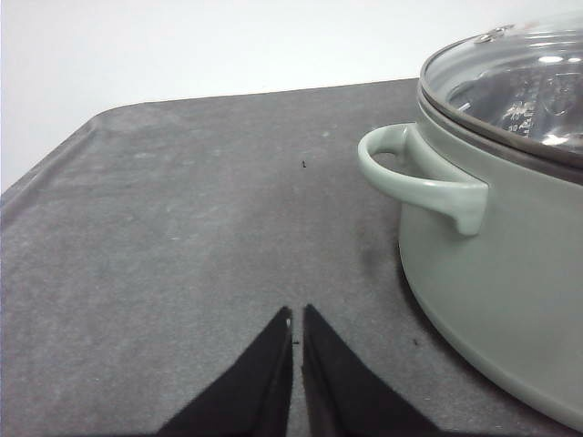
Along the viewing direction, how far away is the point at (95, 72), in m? 0.693 metres
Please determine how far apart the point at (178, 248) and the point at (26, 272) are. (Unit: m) 0.127 metres
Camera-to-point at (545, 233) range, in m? 0.152 metres
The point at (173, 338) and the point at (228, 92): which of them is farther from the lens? the point at (228, 92)
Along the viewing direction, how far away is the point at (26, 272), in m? 0.353 metres
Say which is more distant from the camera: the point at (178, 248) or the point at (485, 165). the point at (178, 248)
